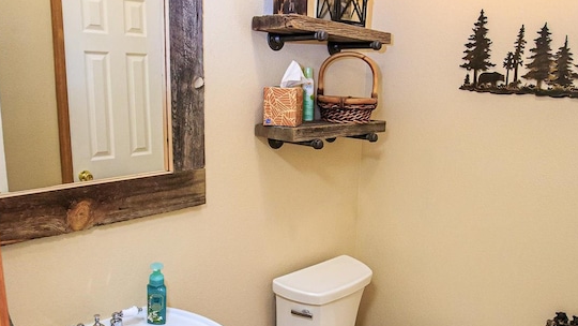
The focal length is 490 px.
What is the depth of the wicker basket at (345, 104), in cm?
186.8
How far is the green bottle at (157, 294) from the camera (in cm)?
145.1
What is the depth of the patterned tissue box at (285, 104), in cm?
169.0
